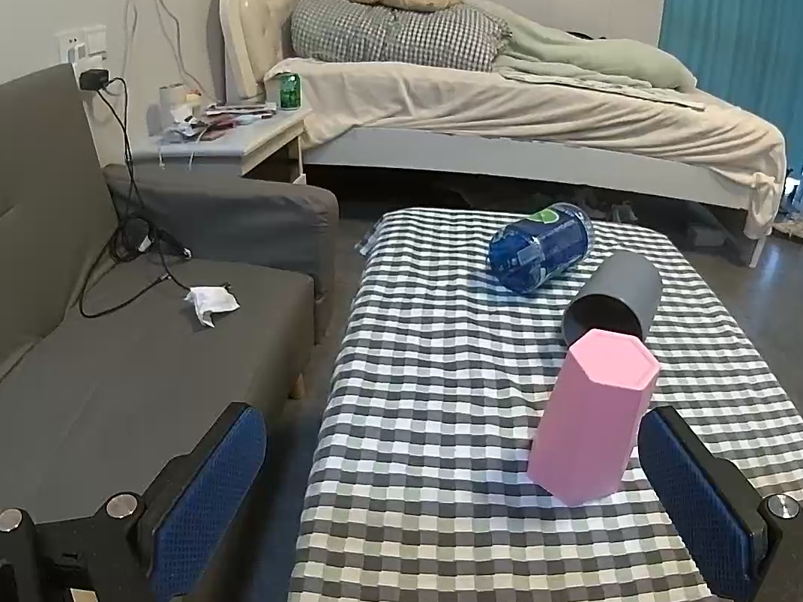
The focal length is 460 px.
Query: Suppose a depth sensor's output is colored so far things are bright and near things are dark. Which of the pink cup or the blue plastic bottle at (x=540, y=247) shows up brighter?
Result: The blue plastic bottle
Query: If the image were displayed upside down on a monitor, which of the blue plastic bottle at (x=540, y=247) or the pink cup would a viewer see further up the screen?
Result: The pink cup
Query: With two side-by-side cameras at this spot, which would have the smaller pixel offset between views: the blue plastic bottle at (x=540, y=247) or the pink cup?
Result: The blue plastic bottle
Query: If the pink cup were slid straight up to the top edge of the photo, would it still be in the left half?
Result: No
